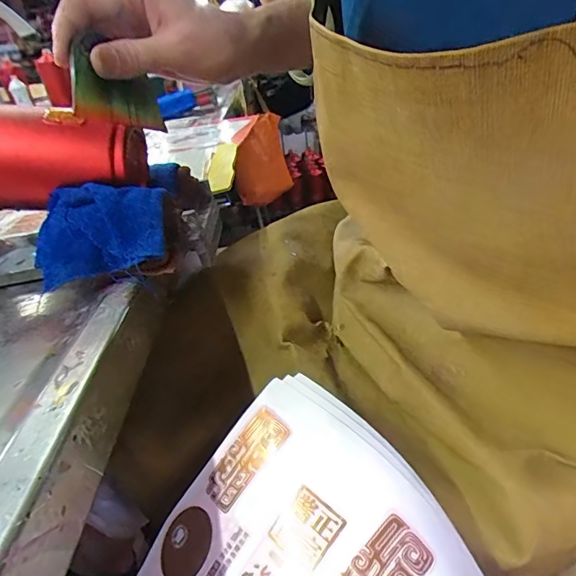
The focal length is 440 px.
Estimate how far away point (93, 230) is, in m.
0.302
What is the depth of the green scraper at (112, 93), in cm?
30.4
